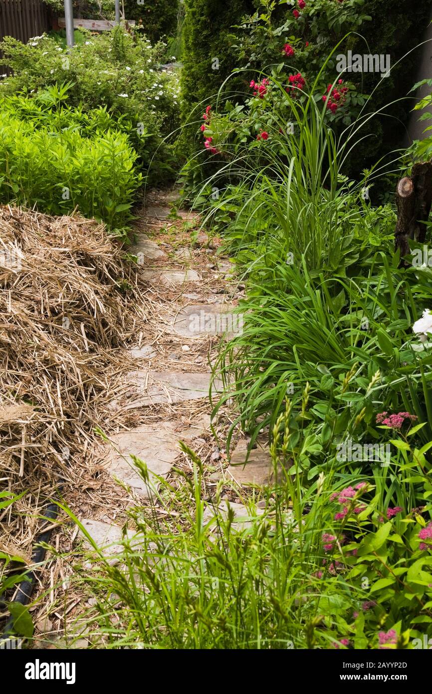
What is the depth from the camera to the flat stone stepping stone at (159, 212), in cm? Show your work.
Edges: (146, 211), (169, 214)
Physical size parallel to the image plane ≈ 22.6 cm
Size in pixels = √((169 - 146)² + (214 - 211)²) = 23 px
Focal length ≈ 580 px
Depth = focal length · physical size / size in pixels = 580 · 22.6 / 23 = 569.9 cm
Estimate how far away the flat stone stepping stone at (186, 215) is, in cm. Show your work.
Edges: (177, 213), (199, 217)
Physical size parallel to the image plane ≈ 21.7 cm
Size in pixels = √((199 - 177)² + (217 - 213)²) = 22 px
Depth = focal length · physical size / size in pixels = 580 · 21.7 / 22 = 572.1 cm
